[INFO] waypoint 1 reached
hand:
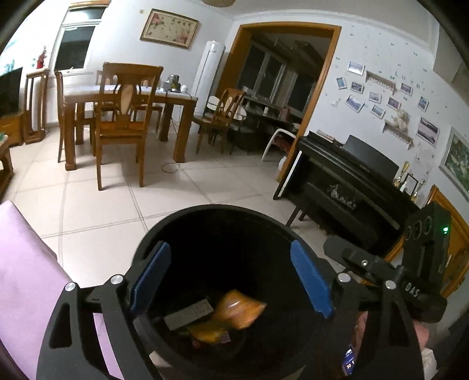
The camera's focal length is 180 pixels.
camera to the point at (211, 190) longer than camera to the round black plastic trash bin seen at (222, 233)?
Yes
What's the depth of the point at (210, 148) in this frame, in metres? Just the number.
2.69
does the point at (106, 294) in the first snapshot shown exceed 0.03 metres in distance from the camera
Yes
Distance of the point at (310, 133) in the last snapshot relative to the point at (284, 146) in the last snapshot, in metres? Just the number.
1.17
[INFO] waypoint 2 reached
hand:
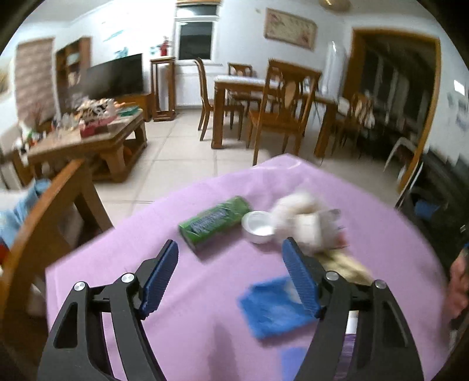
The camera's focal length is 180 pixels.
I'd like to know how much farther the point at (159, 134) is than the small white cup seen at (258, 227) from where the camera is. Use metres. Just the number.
2.00
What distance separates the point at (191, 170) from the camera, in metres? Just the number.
1.59
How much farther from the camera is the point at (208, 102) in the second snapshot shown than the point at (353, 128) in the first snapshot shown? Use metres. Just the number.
0.45
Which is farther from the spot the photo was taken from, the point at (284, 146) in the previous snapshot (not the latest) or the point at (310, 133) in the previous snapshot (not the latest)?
point at (284, 146) in the previous snapshot (not the latest)
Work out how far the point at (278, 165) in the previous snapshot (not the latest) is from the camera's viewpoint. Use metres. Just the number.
3.07
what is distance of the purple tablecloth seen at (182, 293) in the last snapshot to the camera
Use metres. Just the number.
0.15
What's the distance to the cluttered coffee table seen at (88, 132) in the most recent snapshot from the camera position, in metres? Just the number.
1.12
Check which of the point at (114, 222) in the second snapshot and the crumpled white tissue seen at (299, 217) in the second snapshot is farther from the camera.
point at (114, 222) in the second snapshot
